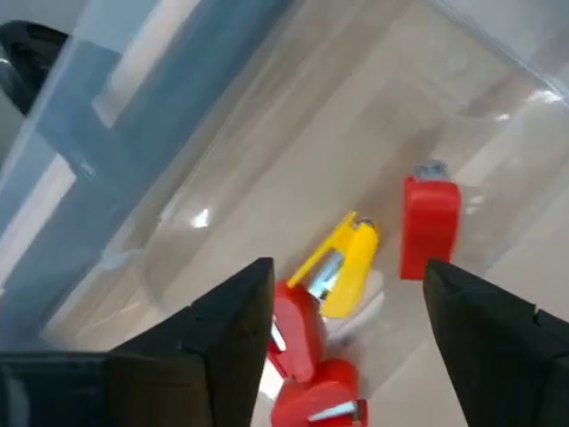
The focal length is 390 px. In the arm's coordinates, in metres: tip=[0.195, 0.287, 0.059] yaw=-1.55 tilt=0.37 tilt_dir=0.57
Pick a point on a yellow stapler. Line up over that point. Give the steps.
Yellow stapler: at (341, 263)
Spot straight below the gripper: (362, 266)
Gap right in the image ≈ -0.007 m
Gap up in the image ≈ 0.001 m
Image right, in the arm's axes = (cos(yaw), sin(yaw)) = (cos(-1.55), sin(-1.55)) = (0.021, -1.000)
Image up, in the arm's axes = (-sin(yaw), cos(yaw)) = (1.000, 0.021)
Move = gap right × image right + gap up × image up = -0.007 × (0.021, -1.000) + 0.001 × (1.000, 0.021) = (0.001, 0.007) m
Goal = tip + move = (0.195, 0.287) + (0.001, 0.007) = (0.196, 0.294) m
Length of the move = √(0.001² + 0.007²) = 0.007 m
Lined up before moving (within 0.02 m)? 0.007 < 0.02, so yes
